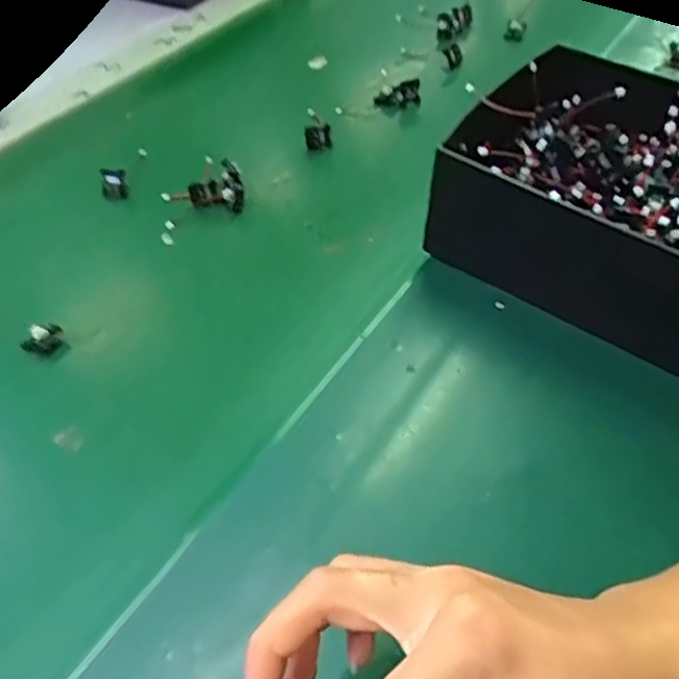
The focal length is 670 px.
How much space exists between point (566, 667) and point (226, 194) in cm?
43.1

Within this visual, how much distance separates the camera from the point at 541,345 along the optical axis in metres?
0.44

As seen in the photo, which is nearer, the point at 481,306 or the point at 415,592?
the point at 415,592

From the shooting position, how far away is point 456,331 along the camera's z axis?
44.1 centimetres

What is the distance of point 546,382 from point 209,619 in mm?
245

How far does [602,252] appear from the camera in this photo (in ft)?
1.35

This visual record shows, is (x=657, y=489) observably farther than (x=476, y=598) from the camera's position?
Yes

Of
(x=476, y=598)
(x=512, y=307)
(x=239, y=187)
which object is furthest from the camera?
(x=239, y=187)

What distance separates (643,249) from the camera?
382mm

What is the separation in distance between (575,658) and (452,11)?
73.7 centimetres

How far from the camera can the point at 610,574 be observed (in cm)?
41.2

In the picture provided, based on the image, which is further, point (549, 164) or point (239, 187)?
point (239, 187)

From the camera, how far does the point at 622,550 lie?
40.8 centimetres

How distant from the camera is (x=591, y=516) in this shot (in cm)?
40.9

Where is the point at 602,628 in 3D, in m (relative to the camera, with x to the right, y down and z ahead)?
(0.091, 0.100, 0.231)

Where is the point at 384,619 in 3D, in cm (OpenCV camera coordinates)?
(1.6, 9.6, 23.1)

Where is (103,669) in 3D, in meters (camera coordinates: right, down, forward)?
(-0.107, 0.149, 0.303)

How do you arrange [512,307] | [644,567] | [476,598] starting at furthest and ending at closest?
[512,307] → [644,567] → [476,598]

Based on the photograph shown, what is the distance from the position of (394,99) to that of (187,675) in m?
0.55

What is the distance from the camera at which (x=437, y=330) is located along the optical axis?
442 mm

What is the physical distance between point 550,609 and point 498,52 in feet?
2.35

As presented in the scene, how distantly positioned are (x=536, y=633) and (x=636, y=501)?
224mm

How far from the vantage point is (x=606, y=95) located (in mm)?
497
